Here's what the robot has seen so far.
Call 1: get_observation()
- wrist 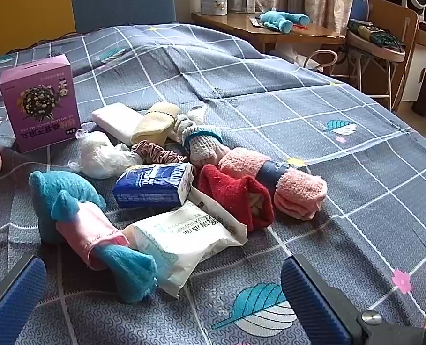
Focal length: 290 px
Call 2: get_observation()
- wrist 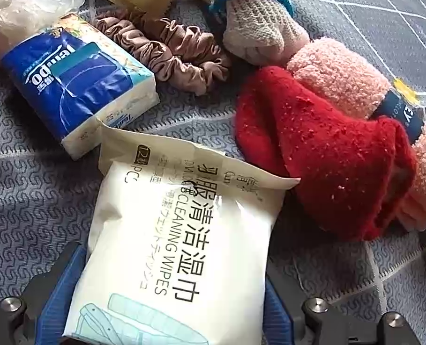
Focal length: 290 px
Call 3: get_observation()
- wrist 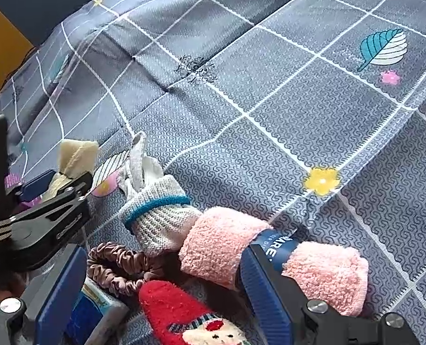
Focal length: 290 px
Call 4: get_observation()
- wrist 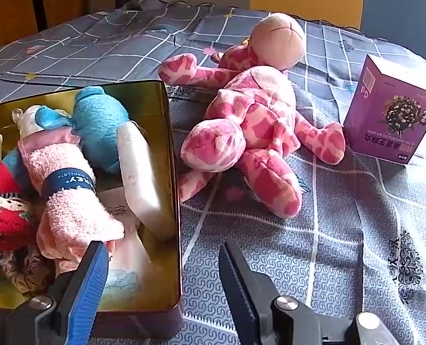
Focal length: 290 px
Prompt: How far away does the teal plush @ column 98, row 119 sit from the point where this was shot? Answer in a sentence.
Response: It's roughly 9.8 in from the lens.

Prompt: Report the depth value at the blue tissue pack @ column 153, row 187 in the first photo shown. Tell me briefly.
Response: Around 10.9 in.

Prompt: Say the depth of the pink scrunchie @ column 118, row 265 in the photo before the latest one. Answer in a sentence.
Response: The depth is 8.7 in.

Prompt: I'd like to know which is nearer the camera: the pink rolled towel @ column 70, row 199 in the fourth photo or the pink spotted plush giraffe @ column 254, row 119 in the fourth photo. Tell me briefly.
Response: The pink rolled towel, it seems.

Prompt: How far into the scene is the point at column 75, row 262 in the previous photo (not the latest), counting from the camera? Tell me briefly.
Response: About 3.8 in from the camera.

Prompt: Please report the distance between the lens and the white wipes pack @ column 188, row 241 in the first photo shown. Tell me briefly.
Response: Roughly 9.5 in from the viewpoint.

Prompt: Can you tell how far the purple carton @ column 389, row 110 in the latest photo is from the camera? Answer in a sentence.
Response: The depth is 11.7 in.

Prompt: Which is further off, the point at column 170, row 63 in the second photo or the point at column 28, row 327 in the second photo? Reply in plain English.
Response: The point at column 170, row 63 in the second photo, I'd say.

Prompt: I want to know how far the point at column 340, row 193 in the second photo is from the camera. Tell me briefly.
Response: 3.8 in, roughly.

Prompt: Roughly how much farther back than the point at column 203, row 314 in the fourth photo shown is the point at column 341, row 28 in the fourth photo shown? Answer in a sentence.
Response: It's 22.3 in deeper.

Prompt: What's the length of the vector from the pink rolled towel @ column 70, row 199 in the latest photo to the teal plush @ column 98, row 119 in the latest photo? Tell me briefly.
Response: About 4.0 in apart.

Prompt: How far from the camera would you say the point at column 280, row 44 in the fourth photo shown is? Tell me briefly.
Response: Maybe 12.5 in.

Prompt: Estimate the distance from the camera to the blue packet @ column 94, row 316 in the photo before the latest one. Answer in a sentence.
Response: The camera is 7.7 in from the blue packet @ column 94, row 316 in the photo before the latest one.

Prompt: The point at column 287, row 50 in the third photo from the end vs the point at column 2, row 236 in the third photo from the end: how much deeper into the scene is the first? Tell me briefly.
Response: Around 1.4 in, I think.

